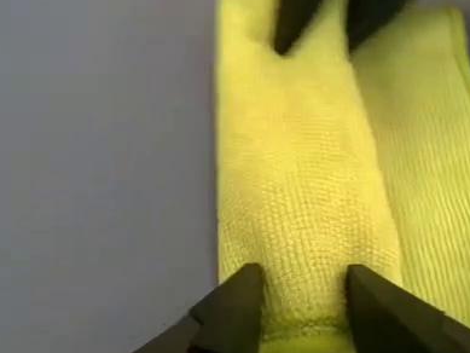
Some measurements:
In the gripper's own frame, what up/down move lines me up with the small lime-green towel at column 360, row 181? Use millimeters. 21 up
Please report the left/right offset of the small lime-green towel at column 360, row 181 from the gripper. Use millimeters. 22 to the right
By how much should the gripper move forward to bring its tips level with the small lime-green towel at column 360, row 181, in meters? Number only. 0.028
